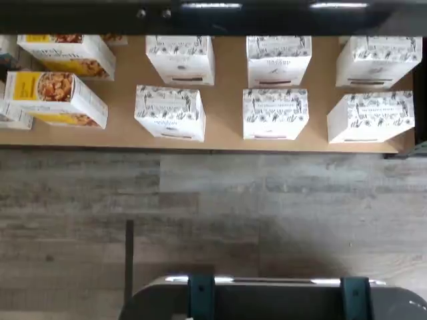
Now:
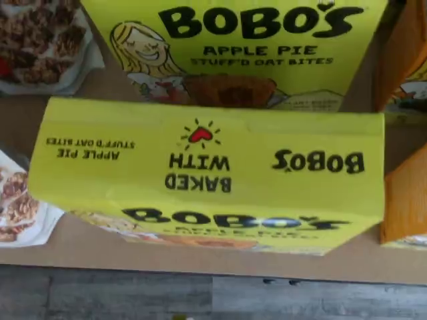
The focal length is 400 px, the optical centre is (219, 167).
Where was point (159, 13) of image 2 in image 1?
out of view
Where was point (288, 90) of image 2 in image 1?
out of view
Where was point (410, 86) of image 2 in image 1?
out of view
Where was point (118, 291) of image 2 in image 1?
[66, 175]
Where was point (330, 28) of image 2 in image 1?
out of view
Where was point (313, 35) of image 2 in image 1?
out of view
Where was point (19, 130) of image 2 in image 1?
out of view
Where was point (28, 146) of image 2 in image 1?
out of view
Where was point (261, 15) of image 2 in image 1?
out of view
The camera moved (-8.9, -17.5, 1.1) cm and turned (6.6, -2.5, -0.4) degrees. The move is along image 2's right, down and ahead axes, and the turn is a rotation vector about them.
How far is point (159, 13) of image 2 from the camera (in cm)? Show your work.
In image 1: out of view, so can't triangulate
Estimated depth ≈ 21.1 cm
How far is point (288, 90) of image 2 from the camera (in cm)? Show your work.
In image 1: out of view, so can't triangulate
Estimated depth ≈ 27.8 cm
